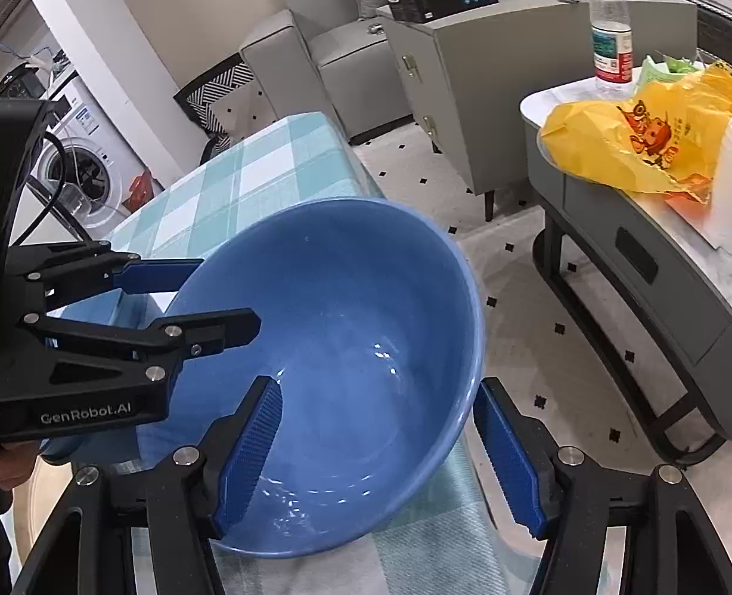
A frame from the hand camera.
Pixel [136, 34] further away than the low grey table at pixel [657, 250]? yes
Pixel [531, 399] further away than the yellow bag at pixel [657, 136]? yes
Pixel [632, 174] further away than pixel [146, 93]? no
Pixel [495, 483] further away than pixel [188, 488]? yes
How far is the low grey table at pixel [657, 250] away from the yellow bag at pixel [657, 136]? As the crow flies, the low grey table at pixel [657, 250] to the yellow bag at pixel [657, 136] is 0.157 meters.
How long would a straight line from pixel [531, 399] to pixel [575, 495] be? The 3D distance between pixel [531, 399] and pixel [575, 495] comes to 0.599 meters.
